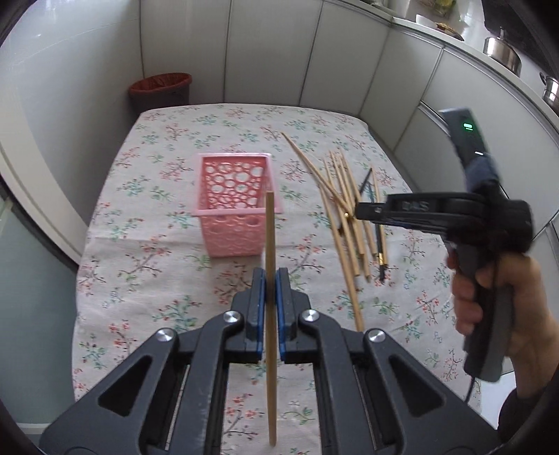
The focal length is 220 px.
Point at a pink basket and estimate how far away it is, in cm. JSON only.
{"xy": [234, 200], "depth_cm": 25.3}
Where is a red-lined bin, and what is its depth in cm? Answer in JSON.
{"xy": [161, 89], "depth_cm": 56.7}
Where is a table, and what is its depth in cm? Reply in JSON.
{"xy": [140, 245], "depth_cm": 23.7}
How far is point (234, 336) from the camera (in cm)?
7.2
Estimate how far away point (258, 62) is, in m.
0.801
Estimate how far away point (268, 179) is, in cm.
20.6
